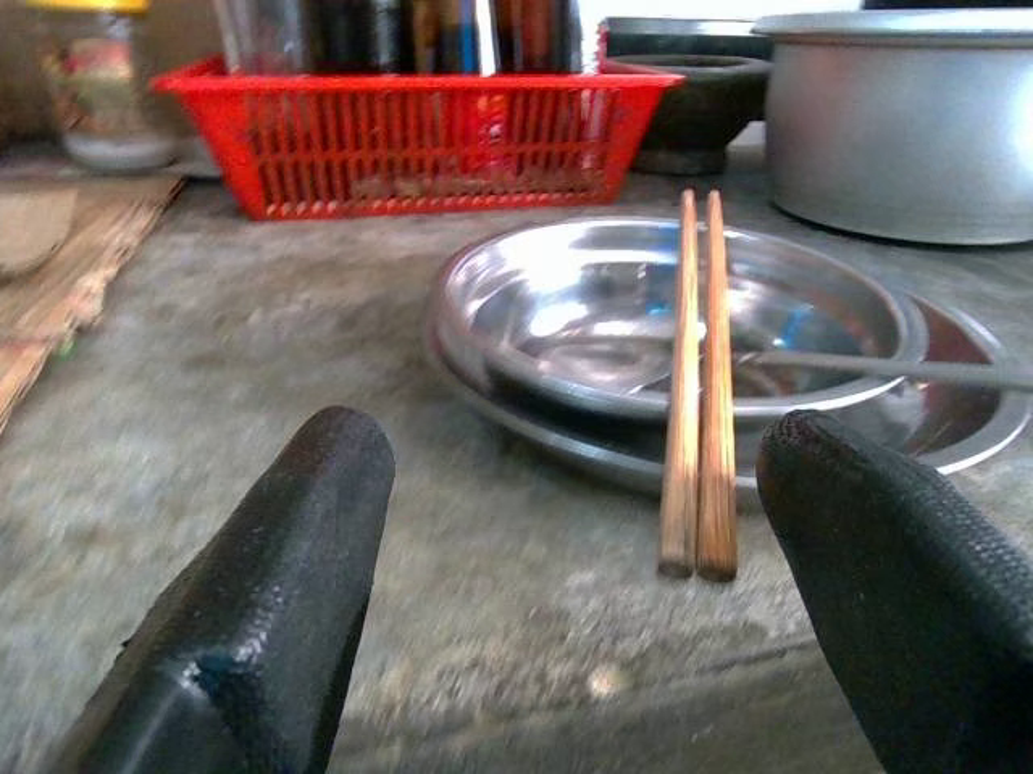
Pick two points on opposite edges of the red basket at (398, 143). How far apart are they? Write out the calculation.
Actual size ≈ 26.5 cm
Endpoints: (205, 137), (634, 152)
Size in pixels = sqrt((634 - 205)^2 + (152 - 137)^2) = 429 px
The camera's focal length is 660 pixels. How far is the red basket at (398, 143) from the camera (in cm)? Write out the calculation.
Distance = focal length * actual size / size in pixels = 660 * 26.5 / 429 = 40.8 cm
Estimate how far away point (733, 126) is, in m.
0.540
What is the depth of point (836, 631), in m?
0.082
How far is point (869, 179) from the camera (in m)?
0.389
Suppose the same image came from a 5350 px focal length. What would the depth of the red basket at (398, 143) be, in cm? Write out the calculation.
Distance = focal length * actual size / size in pixels = 5350 * 26.5 / 429 = 330.5 cm
